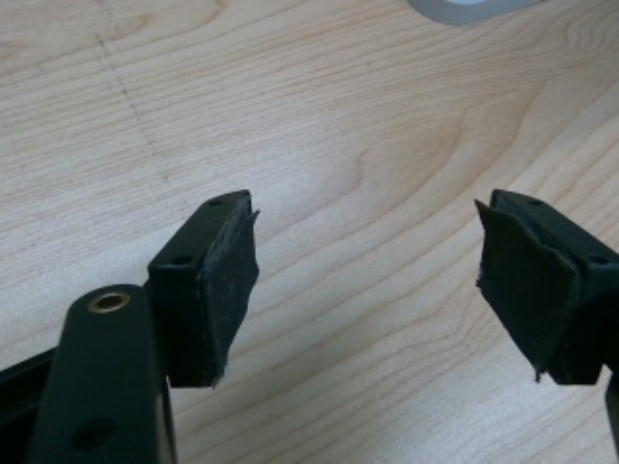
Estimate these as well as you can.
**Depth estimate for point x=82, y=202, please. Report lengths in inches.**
approximately 5.5 inches

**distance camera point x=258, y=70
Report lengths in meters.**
approximately 0.174 meters

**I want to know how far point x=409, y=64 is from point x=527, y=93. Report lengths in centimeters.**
approximately 5.8 centimeters

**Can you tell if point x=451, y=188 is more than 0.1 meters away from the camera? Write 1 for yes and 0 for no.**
1

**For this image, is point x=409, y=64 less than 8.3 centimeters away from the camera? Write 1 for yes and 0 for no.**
0

